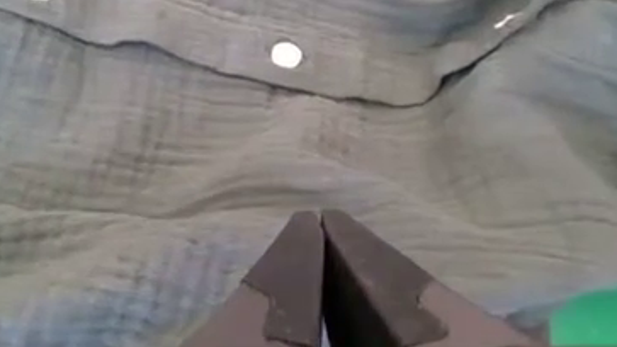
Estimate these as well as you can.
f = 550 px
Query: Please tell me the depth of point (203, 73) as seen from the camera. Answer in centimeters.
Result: Maybe 20.7cm.
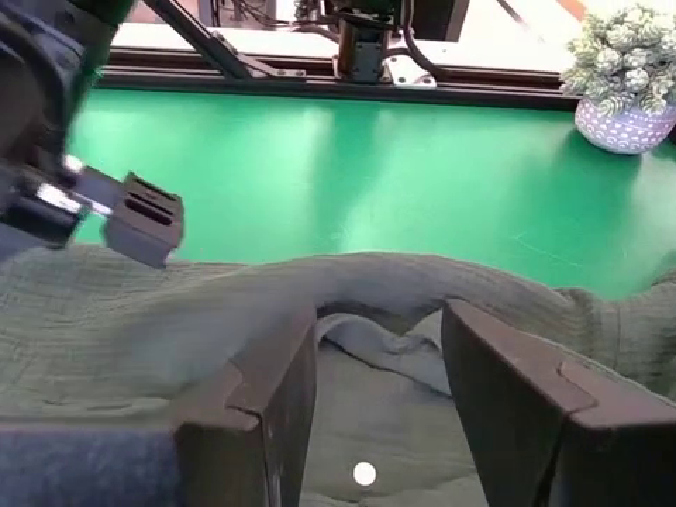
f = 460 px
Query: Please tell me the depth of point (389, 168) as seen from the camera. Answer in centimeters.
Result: Maybe 44.0cm.
